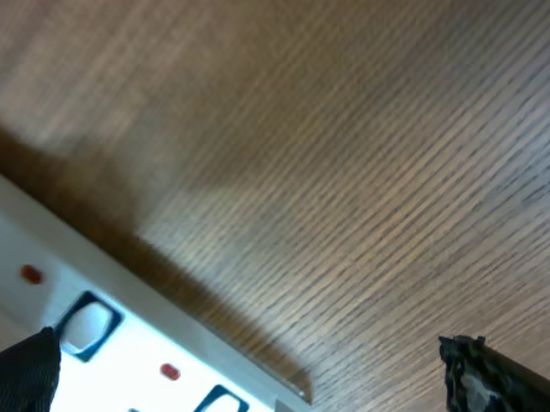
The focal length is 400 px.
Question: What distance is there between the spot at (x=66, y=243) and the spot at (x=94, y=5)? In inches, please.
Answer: 2.9 in

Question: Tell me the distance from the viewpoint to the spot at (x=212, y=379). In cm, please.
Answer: 13.7 cm

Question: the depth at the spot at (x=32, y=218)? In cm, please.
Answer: 12.6 cm

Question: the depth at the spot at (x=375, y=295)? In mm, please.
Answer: 145 mm

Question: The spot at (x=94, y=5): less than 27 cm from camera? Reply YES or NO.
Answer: YES

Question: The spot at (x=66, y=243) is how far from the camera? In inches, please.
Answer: 5.1 in

